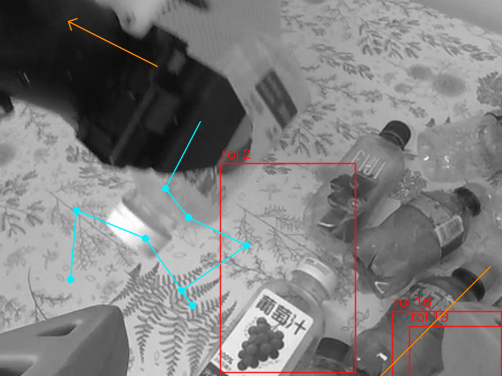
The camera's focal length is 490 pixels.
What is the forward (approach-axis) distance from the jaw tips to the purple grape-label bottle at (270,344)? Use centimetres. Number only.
21.4

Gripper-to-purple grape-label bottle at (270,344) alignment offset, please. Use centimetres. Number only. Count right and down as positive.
[-1.0, 24.1]

